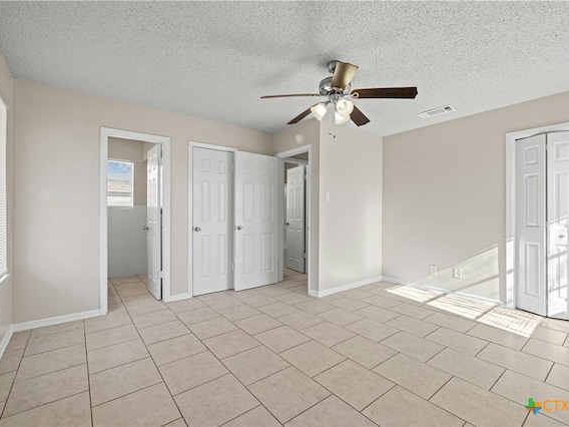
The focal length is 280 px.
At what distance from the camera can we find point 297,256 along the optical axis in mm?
5769

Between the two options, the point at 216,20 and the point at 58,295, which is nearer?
the point at 216,20

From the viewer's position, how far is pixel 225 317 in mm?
3234

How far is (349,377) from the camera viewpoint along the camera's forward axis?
2.07 meters

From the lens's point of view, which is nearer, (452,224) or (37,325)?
(37,325)

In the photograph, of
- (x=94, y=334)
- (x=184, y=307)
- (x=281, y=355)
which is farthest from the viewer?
(x=184, y=307)

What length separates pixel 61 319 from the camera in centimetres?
308

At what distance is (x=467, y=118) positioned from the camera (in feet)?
12.4

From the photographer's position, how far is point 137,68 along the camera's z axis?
2655 millimetres

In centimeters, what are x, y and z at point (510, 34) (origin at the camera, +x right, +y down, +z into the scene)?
(167, -132, 205)

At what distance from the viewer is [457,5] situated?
1.79m

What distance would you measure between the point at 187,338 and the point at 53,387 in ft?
3.26

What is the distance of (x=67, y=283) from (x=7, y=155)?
1389 millimetres

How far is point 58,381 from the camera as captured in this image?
2042 mm

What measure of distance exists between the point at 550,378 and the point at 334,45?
117 inches

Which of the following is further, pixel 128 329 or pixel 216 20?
pixel 128 329

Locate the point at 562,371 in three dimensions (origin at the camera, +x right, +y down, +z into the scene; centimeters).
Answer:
(213, 121, 212)

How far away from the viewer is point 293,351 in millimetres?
2446

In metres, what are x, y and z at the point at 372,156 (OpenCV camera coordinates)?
(1.49, -0.96, 4.75)

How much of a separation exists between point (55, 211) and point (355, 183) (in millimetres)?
3875

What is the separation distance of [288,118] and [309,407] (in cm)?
343

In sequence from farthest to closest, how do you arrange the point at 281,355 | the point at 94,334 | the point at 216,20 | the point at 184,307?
the point at 184,307 → the point at 94,334 → the point at 281,355 → the point at 216,20

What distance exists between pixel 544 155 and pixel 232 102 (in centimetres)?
367
